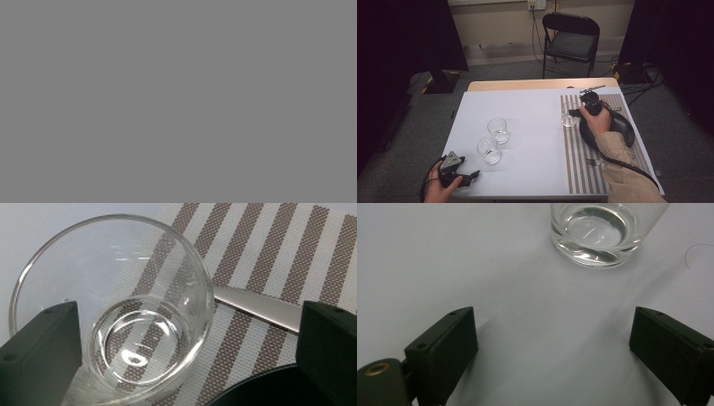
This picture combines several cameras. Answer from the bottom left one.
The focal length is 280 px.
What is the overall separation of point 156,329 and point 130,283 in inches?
1.54

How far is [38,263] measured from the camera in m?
0.107

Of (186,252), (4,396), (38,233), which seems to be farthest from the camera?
(38,233)

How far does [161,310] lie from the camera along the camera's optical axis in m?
0.187

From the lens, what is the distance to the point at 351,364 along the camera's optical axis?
0.075 metres

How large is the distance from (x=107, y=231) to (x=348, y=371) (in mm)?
97

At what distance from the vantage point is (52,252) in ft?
0.359

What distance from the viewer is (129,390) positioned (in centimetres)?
16.3

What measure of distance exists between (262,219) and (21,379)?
0.197m

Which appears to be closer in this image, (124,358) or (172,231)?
(172,231)

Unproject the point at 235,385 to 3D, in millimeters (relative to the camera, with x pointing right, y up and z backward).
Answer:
(28, -40, -142)

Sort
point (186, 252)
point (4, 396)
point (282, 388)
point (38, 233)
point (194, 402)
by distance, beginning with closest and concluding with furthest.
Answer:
point (4, 396) < point (186, 252) < point (282, 388) < point (194, 402) < point (38, 233)

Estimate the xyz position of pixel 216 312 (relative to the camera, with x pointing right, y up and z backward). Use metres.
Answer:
(0.024, -0.005, -0.186)

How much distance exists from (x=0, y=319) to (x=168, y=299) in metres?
0.117

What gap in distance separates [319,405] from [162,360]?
87 mm

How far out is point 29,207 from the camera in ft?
0.740

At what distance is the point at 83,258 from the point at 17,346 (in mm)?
65

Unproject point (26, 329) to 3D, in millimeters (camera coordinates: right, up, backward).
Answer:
(-42, -7, -75)

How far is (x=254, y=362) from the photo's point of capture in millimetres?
173

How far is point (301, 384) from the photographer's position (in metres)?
0.145

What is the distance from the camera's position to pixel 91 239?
117 millimetres

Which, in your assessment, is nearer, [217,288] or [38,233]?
[217,288]

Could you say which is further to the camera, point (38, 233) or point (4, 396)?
point (38, 233)
